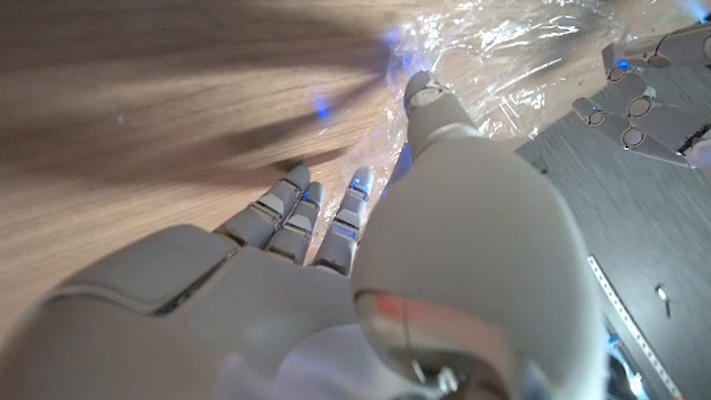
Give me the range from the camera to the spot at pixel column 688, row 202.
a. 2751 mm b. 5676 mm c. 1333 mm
c
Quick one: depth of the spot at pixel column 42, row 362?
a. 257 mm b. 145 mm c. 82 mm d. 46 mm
d
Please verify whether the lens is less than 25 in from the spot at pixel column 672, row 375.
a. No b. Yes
a
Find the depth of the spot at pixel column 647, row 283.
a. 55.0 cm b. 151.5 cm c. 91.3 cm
b
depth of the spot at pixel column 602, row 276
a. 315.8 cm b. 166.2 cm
b
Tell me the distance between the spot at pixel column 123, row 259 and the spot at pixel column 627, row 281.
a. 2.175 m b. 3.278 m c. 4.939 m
a
